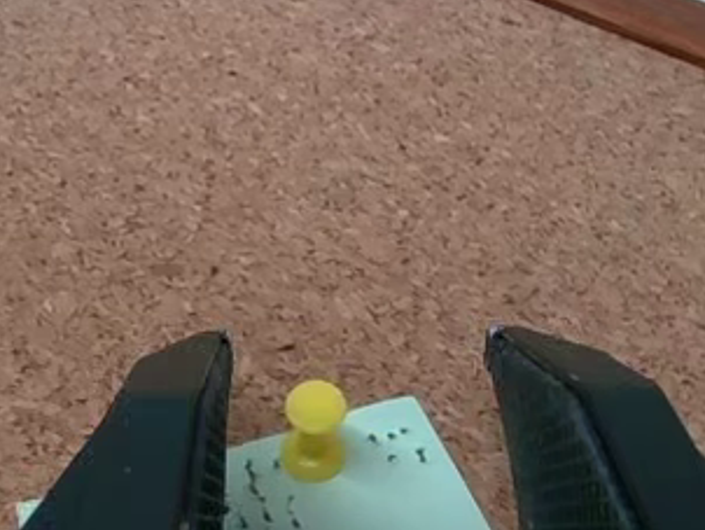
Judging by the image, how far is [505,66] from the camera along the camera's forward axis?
0.539 feet

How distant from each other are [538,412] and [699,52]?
0.107 metres

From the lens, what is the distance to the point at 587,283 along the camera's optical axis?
13.3 centimetres

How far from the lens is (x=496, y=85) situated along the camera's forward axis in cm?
16.0

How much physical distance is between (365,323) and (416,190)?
0.089 feet

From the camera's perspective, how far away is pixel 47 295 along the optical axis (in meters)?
0.118

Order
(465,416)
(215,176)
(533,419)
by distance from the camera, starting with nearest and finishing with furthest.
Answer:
(533,419), (465,416), (215,176)

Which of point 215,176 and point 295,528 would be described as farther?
point 215,176

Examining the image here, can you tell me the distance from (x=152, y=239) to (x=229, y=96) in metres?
0.034

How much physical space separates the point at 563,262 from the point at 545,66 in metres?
0.046

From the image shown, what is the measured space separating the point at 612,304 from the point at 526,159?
0.030 metres

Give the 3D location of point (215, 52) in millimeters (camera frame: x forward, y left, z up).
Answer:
(156, 24, 36)

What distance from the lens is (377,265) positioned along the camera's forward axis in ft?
0.426

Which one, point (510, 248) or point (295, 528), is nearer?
point (295, 528)

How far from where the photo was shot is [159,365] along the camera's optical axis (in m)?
0.087

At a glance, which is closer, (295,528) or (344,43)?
(295,528)

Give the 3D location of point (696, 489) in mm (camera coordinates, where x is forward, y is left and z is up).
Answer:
(70, -25, -17)

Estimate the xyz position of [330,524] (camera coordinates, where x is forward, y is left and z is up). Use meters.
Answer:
(0.103, 0.003, -0.029)

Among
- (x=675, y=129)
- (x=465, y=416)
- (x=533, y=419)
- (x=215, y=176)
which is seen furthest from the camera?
(x=675, y=129)

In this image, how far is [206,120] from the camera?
0.145 metres

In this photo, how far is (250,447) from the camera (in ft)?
0.354

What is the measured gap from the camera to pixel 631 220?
14.3 centimetres

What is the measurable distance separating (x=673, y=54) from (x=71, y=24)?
109mm
